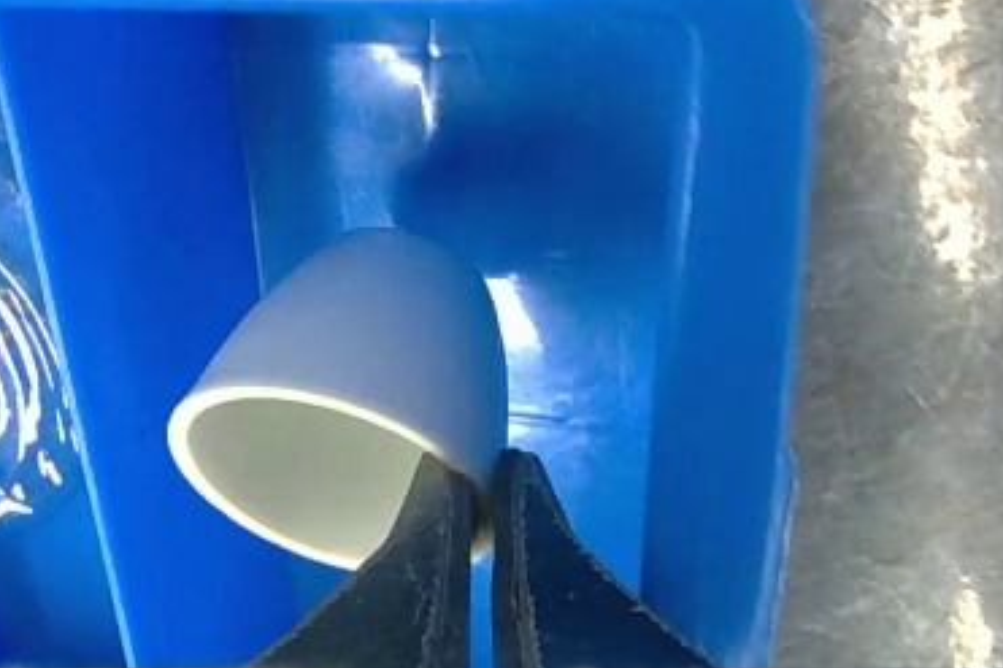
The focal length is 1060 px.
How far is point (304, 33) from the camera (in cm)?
17.6
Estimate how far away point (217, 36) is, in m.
0.172
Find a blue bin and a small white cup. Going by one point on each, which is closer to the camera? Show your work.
Blue bin: at (536, 71), depth ≈ 17.0 cm
Small white cup: at (366, 363), depth ≈ 13.1 cm
Compare the depths: 13.1 < 17.0
Answer: small white cup
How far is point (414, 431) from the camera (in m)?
0.127
